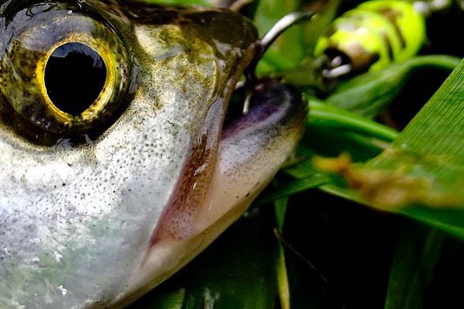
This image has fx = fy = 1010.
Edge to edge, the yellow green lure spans 0.8 cm.
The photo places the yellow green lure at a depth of 11.9 cm.
